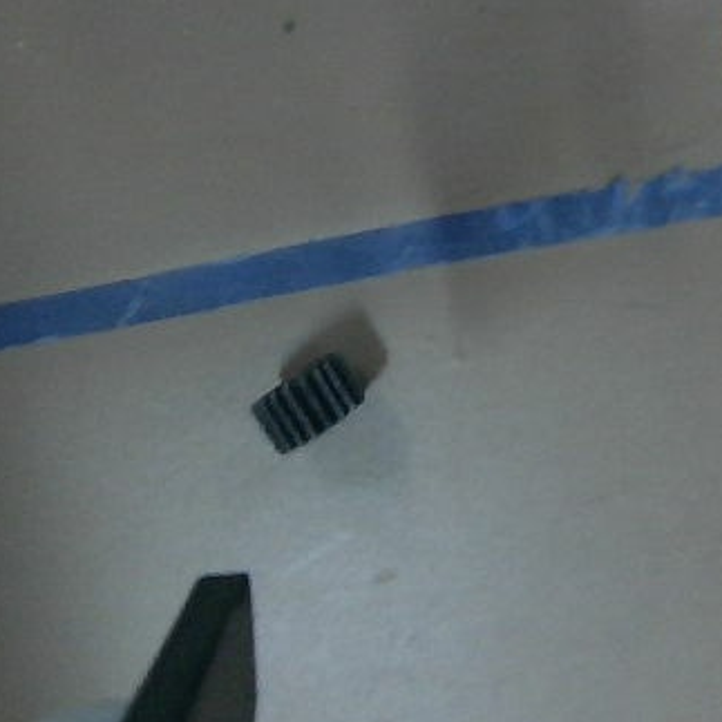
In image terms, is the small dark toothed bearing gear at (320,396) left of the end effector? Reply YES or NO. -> YES
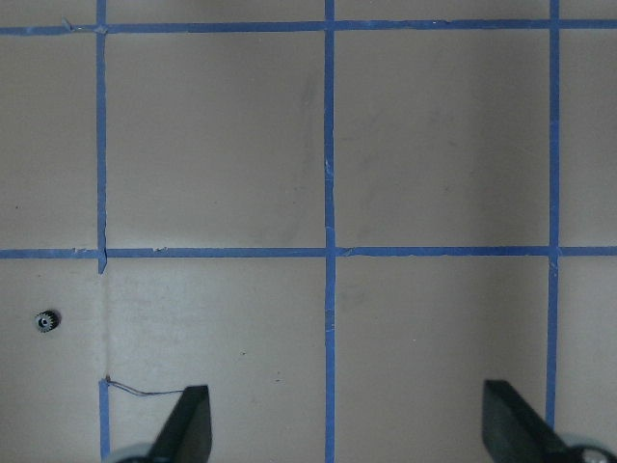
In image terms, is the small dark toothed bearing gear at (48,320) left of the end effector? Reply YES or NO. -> YES
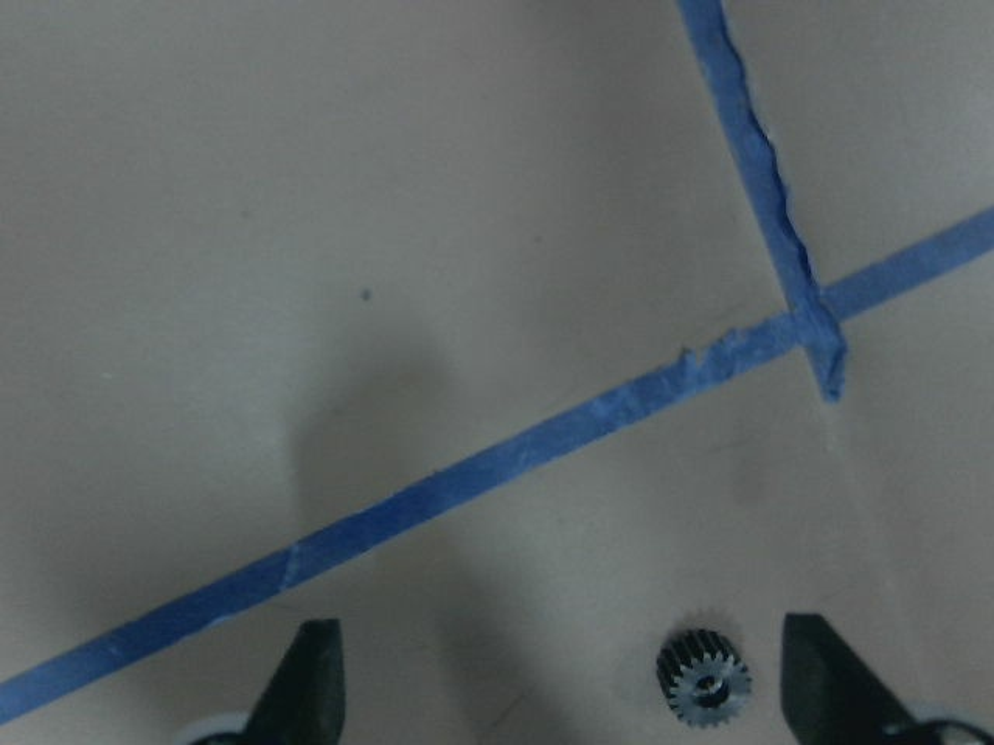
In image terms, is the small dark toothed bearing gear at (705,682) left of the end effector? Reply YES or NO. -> NO
